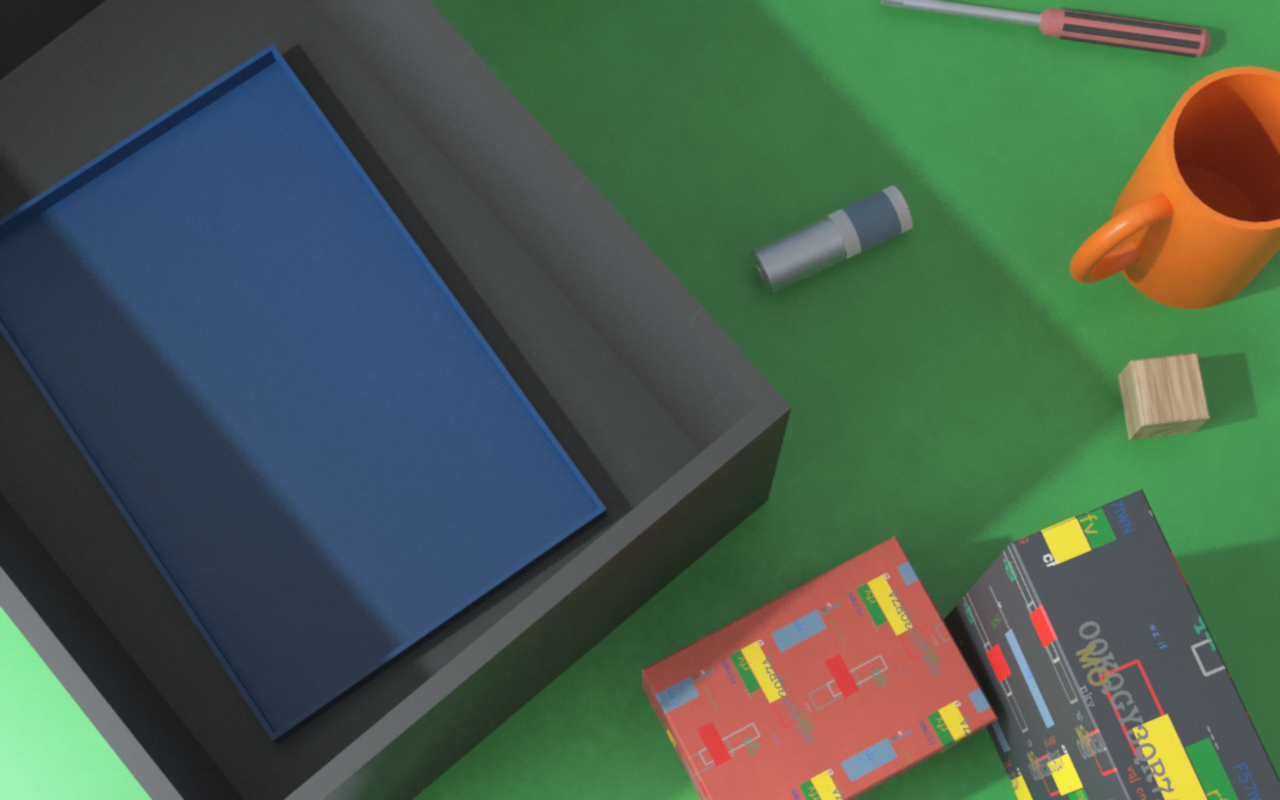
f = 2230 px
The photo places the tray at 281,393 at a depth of 38 in.
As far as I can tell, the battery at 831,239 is 38 in from the camera.
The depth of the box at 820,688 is 35 in.
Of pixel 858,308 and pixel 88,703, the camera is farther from pixel 858,308.
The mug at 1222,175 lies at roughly 39 in from the camera.
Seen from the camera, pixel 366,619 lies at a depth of 37 in.
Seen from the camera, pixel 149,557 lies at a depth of 38 in.
